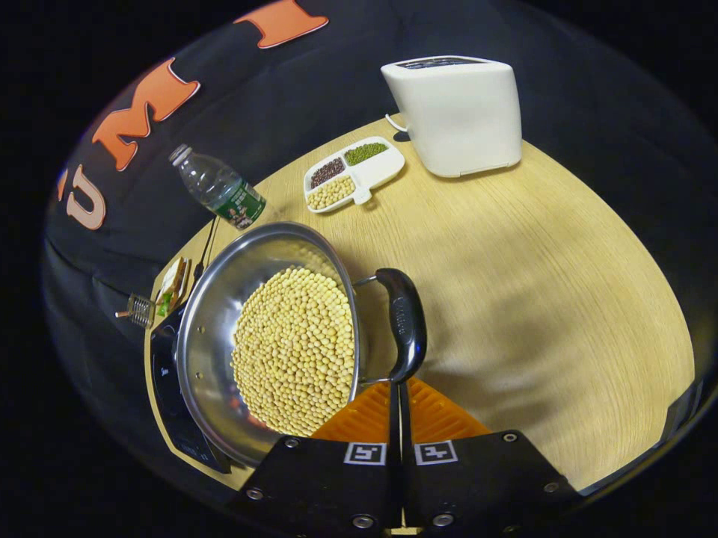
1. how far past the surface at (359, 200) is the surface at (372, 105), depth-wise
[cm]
17.8
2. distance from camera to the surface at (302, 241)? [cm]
23.0
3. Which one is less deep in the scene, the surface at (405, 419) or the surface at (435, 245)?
surface at (405, 419)
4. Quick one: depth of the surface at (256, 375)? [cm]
23.3
